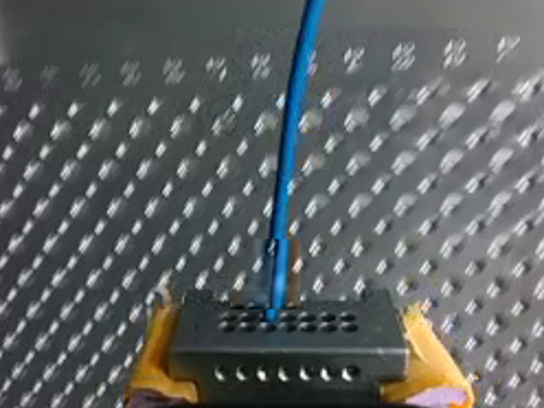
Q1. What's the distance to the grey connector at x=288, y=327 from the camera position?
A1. 128 mm

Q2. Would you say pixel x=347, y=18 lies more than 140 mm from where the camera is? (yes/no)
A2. Yes

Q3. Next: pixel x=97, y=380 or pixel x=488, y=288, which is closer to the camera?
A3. Pixel x=488, y=288

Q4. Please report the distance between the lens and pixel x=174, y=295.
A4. 337 mm

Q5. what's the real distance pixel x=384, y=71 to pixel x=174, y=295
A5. 153 mm

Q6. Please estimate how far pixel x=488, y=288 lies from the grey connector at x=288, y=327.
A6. 196 mm

